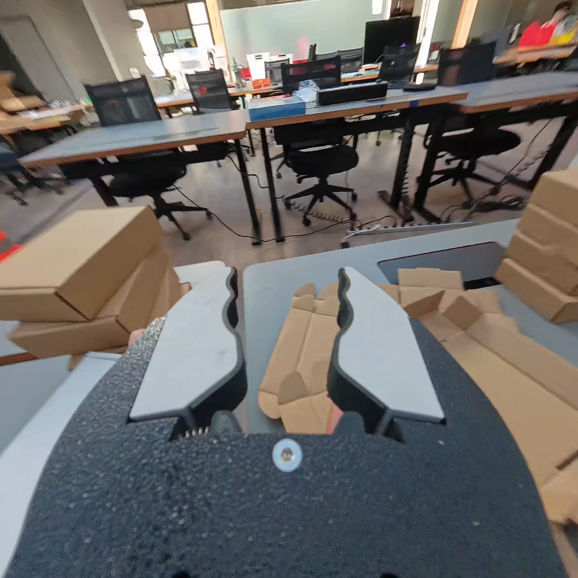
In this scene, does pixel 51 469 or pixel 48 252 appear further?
pixel 48 252

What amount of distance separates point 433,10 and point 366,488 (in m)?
7.993

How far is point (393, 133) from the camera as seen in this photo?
3770mm

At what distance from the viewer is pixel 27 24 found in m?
4.301

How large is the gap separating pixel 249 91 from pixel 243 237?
2288 mm

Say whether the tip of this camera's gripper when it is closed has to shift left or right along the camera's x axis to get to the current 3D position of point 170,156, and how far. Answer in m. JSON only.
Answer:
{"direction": "left", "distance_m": 0.695}

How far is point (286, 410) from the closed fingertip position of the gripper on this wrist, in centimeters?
21.7

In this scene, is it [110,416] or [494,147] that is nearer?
[110,416]

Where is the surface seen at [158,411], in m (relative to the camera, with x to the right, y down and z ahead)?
(-0.032, 0.031, 0.060)

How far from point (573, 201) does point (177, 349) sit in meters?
0.462

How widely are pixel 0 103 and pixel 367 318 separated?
5.175 m

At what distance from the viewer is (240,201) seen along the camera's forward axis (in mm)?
2527

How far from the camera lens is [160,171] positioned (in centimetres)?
188.0

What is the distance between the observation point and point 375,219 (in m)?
2.018

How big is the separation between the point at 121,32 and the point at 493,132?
23.273 ft

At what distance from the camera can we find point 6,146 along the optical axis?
9.140 ft

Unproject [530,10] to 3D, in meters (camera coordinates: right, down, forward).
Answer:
(3.964, -4.572, 3.984)

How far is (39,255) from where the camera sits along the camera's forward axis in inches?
9.44

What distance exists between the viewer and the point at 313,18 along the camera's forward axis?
4.857m

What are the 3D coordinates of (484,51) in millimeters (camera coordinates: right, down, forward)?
(1468, -1787, 1821)

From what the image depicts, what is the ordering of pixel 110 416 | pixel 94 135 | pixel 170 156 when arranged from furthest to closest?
pixel 94 135, pixel 170 156, pixel 110 416

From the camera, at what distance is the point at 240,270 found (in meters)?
1.695

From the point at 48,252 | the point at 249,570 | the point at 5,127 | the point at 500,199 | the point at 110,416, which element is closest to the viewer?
the point at 249,570

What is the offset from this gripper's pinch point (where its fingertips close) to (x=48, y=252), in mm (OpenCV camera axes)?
(-240, -26, 99)

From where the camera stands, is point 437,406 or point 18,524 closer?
point 437,406

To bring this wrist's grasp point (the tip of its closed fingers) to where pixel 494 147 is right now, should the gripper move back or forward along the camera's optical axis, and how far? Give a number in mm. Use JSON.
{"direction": "forward", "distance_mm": 1656}

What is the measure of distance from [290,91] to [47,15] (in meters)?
6.220
